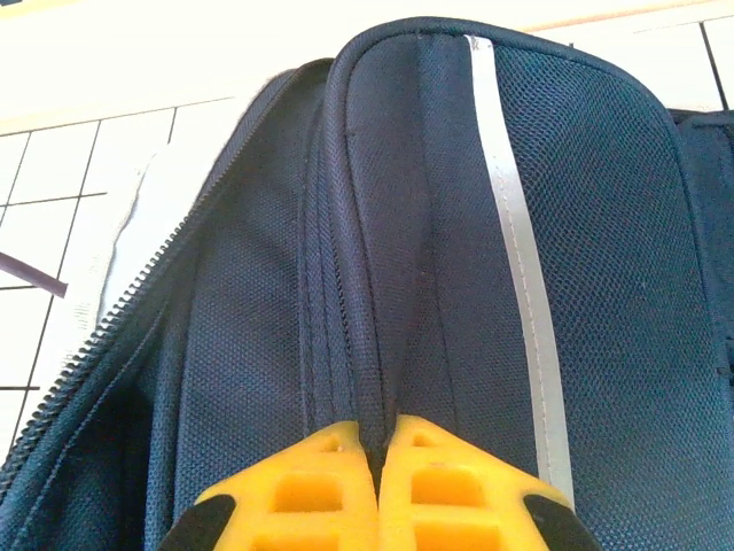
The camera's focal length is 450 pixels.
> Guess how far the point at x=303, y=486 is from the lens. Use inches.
2.8 in
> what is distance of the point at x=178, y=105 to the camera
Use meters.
0.491 m
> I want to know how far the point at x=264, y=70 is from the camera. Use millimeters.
471 mm
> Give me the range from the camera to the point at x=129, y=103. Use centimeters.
50.7 cm
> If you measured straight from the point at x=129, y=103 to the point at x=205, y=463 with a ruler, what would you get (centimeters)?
52.3 cm
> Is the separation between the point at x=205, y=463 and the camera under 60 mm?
No
